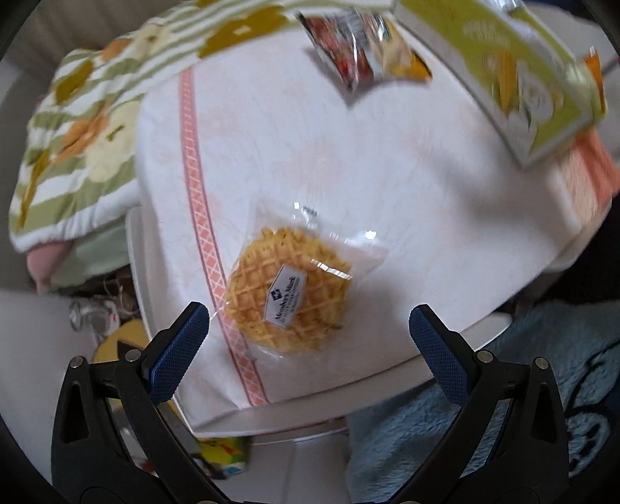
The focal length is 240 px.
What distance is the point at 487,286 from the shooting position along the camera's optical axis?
174 millimetres

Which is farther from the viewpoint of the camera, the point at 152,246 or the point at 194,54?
the point at 194,54

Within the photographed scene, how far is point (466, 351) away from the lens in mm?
66

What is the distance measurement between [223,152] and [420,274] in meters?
0.210

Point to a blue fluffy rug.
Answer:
(413, 426)

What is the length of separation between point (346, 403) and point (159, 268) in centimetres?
19.5

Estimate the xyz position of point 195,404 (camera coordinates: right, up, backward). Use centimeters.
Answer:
(-9.7, -13.9, -14.7)

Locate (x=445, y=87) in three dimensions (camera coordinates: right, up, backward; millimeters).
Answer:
(168, 189, -217)

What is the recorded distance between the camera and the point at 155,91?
0.784 feet

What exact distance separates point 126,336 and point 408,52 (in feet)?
2.916

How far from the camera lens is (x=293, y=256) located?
163 mm

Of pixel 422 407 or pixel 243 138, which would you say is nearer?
pixel 422 407

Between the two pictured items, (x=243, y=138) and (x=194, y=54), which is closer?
(x=243, y=138)

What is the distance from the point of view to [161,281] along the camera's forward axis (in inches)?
7.18

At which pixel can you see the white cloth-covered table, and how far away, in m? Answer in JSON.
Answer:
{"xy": [388, 174], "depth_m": 0.199}

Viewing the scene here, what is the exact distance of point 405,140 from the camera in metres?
0.205

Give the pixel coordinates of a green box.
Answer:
[514,78]

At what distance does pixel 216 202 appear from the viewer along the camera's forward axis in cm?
20.1

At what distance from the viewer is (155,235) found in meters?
0.196

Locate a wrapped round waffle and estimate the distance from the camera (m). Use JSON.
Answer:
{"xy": [288, 288], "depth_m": 0.157}

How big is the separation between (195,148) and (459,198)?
0.266 meters
